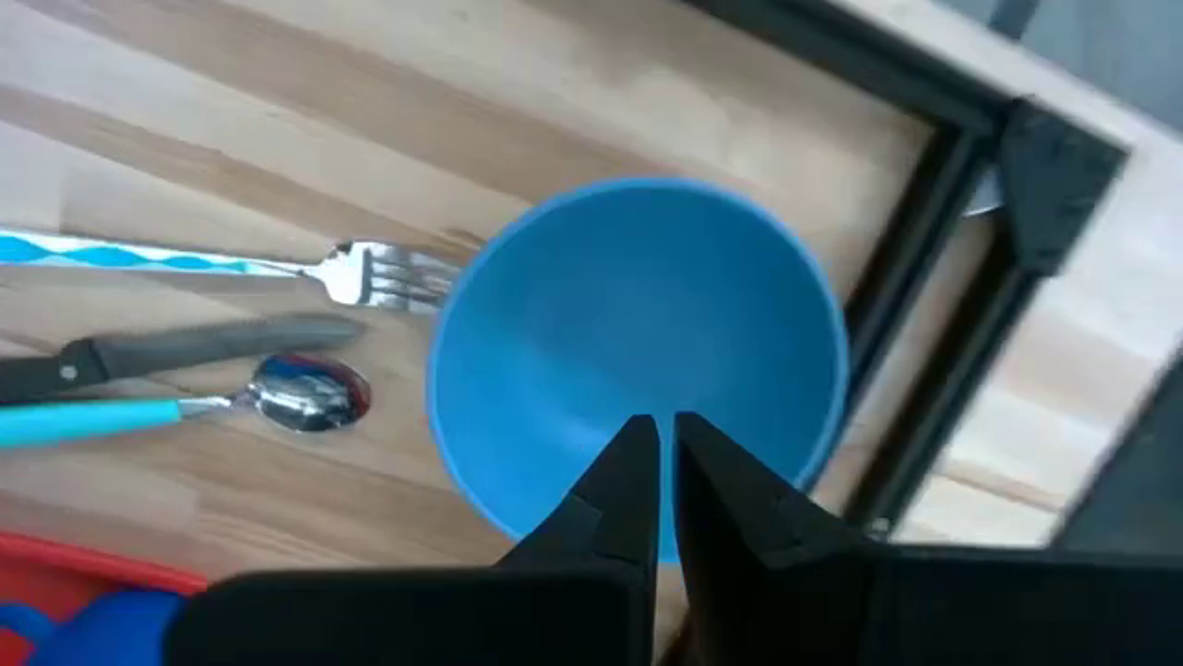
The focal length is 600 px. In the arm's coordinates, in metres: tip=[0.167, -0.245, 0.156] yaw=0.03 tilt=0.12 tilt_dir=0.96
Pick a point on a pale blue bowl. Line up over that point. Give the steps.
Pale blue bowl: pixel (642, 304)
Where the gripper would land: (600, 281)
Gap right in the image ≈ 0.020 m
Gap up in the image ≈ -0.012 m
Image right, in the arm's axes = (cos(yaw), sin(yaw)) = (cos(0.03), sin(0.03)) = (1.000, 0.030)
Image up, in the arm's axes = (-sin(yaw), cos(yaw)) = (-0.030, 1.000)
Move = gap right × image right + gap up × image up = 0.020 × (1.000, 0.030) + (-0.012) × (-0.030, 1.000) = (0.020, -0.011) m
New position = tip + move = (0.167, -0.245) + (0.020, -0.011) = (0.187, -0.256) m
Length of the move = √(0.020² + (-0.011)²) = 0.023 m
Lined up before moving (within 0.02 m)? 0.023 ≥ 0.02, so no
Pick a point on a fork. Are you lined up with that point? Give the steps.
Fork: pixel (376, 274)
Where the gripper would land: (600, 281)
Gap right in the image ≈ -0.096 m
Gap up in the image ≈ 0.003 m
Image right, in the arm's axes = (cos(yaw), sin(yaw)) = (cos(0.03), sin(0.03)) = (1.000, 0.030)
Image up, in the arm's axes = (-sin(yaw), cos(yaw)) = (-0.030, 1.000)
Move = gap right × image right + gap up × image up = -0.096 × (1.000, 0.030) + 0.003 × (-0.030, 1.000) = (-0.096, 0.000) m
New position = tip + move = (0.167, -0.245) + (-0.096, 0.000) = (0.071, -0.245) m
Length of the move = √((-0.096)² + 0.000²) = 0.096 m
Lined up (within 0.02 m)? 0.096 ≥ 0.02, so no
